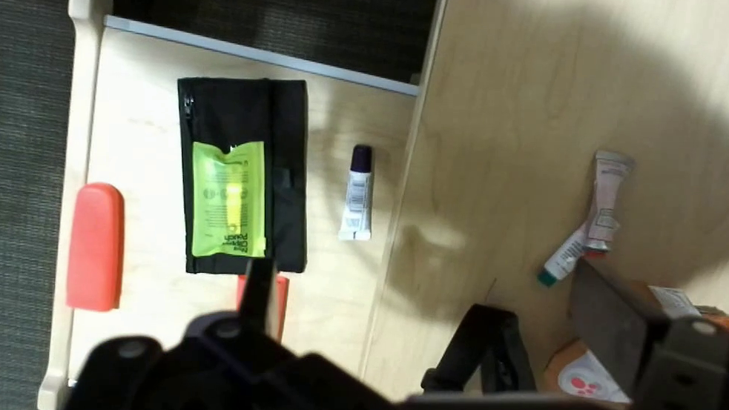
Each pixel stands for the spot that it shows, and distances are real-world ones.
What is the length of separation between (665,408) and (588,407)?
1.4 centimetres

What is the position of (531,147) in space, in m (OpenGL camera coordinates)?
(0.118, 0.041, -0.400)

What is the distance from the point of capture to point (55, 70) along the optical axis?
111.6cm

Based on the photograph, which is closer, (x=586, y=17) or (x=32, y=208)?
(x=586, y=17)

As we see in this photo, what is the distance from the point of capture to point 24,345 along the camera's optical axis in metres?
1.256

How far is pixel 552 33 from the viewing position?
1.256 feet

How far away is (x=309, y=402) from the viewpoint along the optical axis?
0.085m

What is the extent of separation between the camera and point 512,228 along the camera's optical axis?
1.356 feet

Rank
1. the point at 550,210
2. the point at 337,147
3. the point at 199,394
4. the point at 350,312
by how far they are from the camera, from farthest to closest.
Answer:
the point at 350,312, the point at 337,147, the point at 550,210, the point at 199,394

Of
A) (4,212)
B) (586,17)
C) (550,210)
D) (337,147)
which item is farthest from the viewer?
(4,212)

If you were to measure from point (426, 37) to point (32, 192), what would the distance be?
0.922 m

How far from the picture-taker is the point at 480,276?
421 mm

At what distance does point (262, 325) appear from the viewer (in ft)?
0.402

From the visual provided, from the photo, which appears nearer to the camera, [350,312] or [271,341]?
[271,341]

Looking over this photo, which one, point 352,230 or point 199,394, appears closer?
point 199,394

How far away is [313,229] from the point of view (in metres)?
0.484

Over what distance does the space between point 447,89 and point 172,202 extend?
25.5 cm

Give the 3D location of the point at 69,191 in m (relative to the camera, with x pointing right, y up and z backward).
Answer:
(-0.259, 0.012, -0.461)

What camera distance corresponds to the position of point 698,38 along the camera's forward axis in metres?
0.391

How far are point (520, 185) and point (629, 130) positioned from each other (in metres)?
0.083

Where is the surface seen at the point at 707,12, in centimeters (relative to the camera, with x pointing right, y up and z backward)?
(22.7, 12.8, -38.7)

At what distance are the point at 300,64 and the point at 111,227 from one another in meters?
0.216

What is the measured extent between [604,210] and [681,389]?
329mm
